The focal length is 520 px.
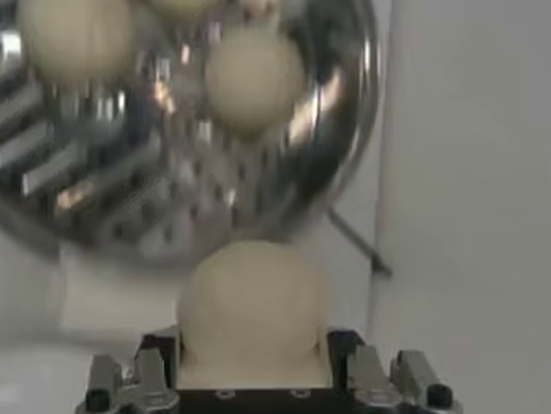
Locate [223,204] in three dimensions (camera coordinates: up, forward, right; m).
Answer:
(0.002, 0.380, -0.039)

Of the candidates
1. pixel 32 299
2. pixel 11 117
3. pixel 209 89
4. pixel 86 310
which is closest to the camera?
pixel 86 310

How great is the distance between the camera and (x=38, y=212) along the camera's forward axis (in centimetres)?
32.0

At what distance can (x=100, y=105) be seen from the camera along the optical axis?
34.9 cm

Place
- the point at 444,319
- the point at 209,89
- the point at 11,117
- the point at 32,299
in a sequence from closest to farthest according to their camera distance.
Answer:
1. the point at 11,117
2. the point at 209,89
3. the point at 32,299
4. the point at 444,319

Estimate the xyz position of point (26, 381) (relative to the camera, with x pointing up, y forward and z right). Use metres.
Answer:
(-0.148, 0.418, -0.212)

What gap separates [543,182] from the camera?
68.3 centimetres

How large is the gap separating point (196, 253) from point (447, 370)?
1.195 ft

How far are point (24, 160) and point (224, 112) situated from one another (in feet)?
0.46

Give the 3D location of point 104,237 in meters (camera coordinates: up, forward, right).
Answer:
(-0.020, 0.338, -0.114)

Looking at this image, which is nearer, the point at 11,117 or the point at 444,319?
the point at 11,117

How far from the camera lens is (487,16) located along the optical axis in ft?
2.24

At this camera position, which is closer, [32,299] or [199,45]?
[199,45]

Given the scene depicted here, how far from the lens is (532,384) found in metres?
0.64

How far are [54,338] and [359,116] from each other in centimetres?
32.0

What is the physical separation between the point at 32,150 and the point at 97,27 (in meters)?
0.09

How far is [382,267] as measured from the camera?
593 millimetres

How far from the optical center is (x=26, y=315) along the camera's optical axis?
1.428ft

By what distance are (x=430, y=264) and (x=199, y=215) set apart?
0.33m

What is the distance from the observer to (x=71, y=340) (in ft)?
1.47

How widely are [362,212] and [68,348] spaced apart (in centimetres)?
34.8

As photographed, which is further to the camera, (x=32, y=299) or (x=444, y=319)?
(x=444, y=319)

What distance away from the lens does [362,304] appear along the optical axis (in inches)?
23.31
